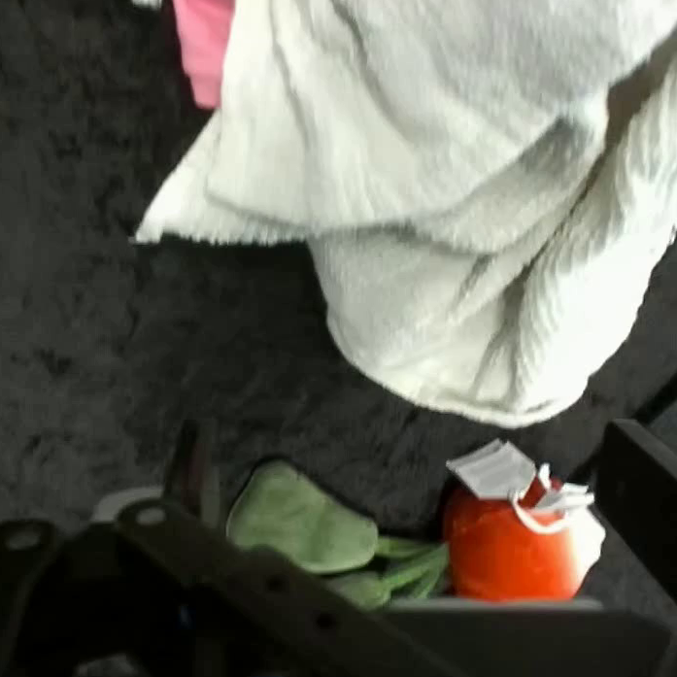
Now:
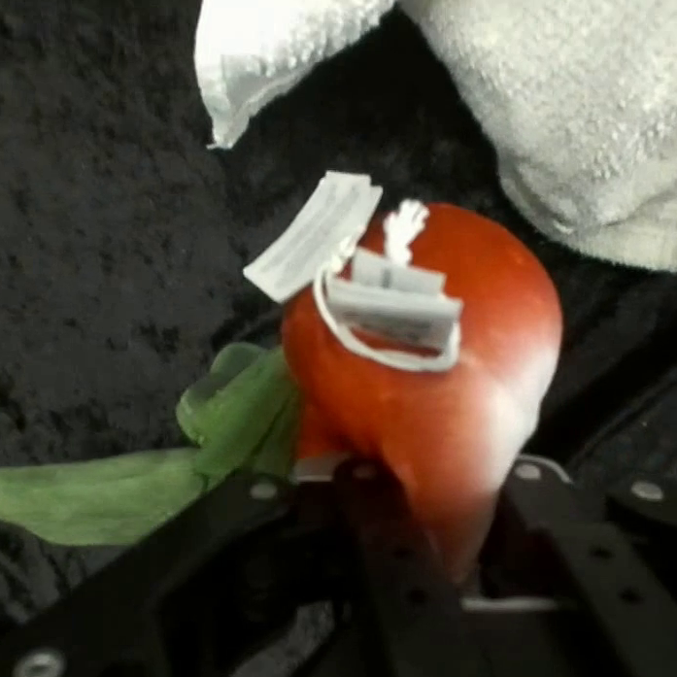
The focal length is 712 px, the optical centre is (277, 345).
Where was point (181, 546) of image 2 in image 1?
on the gripper
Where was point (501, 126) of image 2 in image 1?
[335, 298]
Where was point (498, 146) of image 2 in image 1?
[330, 306]
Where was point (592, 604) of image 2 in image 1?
on the gripper
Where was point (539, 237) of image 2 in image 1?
[343, 358]
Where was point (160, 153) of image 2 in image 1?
[90, 231]
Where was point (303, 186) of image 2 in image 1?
[191, 283]
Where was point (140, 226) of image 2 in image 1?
[60, 279]
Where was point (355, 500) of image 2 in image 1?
on the gripper
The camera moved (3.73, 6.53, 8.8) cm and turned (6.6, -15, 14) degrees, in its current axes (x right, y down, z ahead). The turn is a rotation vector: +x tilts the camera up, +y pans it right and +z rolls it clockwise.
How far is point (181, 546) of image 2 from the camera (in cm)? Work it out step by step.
Same point in image 1: it moves with the camera, so can't triangulate
Estimated depth: about 10.5 cm
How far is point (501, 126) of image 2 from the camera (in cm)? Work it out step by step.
Same point in image 1: (335, 298)
Lens distortion: small
Corrected for the turn = (335, 298) rotated by (-6.6, 15, -14) degrees = (525, 342)
Disparity in y = 342 - 126 = 216 px
Pixels from centre = 342 - 345 = -3 px
Depth = (focal length * move down - pixels from centre * move ahead) / disparity = (712 * 6.53 - (-3) * 8.8) / 216 = (4649.36 - (-26.4)) / 216 = 4675.76 / 216 = 21.6 cm
